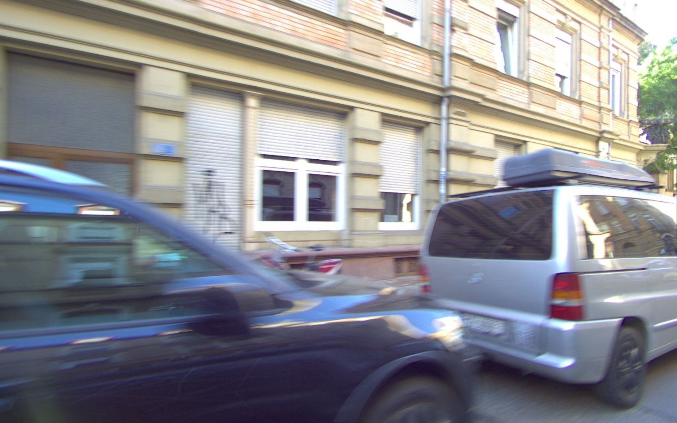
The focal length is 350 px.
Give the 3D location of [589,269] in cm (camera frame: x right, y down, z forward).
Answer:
(202, 44, 283)

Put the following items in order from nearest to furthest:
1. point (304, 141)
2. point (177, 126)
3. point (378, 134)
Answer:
point (177, 126) < point (304, 141) < point (378, 134)

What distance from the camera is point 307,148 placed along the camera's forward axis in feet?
21.8

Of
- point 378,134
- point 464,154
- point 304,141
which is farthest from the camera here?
point 464,154

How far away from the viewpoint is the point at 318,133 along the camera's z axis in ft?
22.4

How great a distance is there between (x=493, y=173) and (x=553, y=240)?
22.9 feet

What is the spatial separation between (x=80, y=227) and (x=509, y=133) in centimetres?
1002

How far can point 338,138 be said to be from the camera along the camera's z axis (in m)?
7.01

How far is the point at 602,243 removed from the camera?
9.88 feet

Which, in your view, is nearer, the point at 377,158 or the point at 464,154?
the point at 377,158

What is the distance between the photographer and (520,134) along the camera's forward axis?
9.58m

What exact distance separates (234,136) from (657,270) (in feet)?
19.2

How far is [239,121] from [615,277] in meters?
5.56

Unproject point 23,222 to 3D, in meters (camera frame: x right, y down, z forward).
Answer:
(-1.06, 0.03, 1.16)

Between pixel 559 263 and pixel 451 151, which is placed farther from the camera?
pixel 451 151

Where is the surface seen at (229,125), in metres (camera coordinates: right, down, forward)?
(-1.90, -1.45, 5.92)

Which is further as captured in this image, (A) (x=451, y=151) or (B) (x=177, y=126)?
(A) (x=451, y=151)

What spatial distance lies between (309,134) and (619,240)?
500cm

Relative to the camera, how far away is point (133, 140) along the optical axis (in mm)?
5174

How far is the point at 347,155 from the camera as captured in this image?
6922 mm

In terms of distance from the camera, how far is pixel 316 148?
22.1 ft

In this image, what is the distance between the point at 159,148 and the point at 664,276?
20.4 ft

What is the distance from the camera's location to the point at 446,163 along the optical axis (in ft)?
26.3
